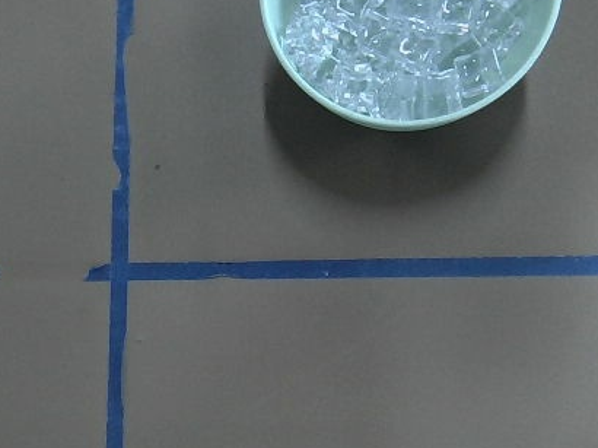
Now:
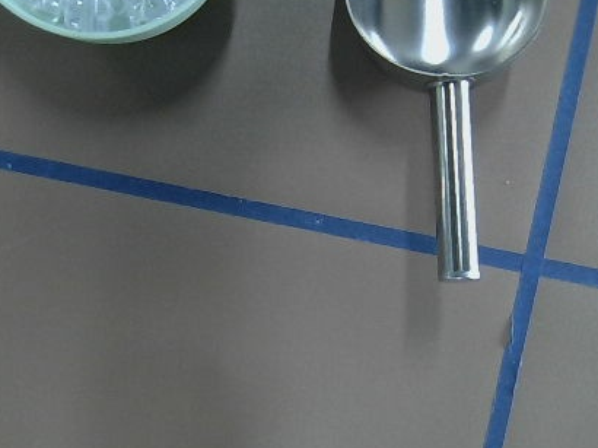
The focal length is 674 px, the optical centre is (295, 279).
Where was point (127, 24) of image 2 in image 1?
[444, 106]
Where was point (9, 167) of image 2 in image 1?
[325, 275]
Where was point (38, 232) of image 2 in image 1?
[368, 335]
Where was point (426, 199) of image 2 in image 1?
out of view
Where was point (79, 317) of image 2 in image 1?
[429, 416]
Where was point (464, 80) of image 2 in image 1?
out of view
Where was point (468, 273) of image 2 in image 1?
out of view
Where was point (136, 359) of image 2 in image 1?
out of view
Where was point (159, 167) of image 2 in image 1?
[480, 242]
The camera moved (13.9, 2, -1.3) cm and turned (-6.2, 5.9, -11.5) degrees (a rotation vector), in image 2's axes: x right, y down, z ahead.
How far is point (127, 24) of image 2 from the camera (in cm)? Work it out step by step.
In image 1: (444, 106)
Lens distortion: small
Without the rotation = (444, 106) rotated by (6.2, -5.9, 11.5) degrees = (415, 58)
Shift in x = 415 - 127 = 288 px
Pixels from centre = 415 - 295 = 120 px
Depth = (focal length · move right - pixels from centre · move ahead) / shift = (674 · 13.9 - 120 · (-1.3)) / 288 = (9368.6 - (-156)) / 288 = 9524.6 / 288 = 33.1 cm
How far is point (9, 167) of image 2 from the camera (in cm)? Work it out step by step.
In image 1: (325, 275)
Lens distortion: small
Without the rotation = (325, 275) rotated by (6.2, -5.9, 11.5) degrees = (263, 201)
Shift in x = 263 - 9 = 254 px
Pixels from centre = 263 - 295 = -32 px
Depth = (focal length · move right - pixels from centre · move ahead) / shift = (674 · 13.9 - (-32) · (-1.3)) / 254 = (9368.6 - 41.6) / 254 = 9327 / 254 = 36.7 cm
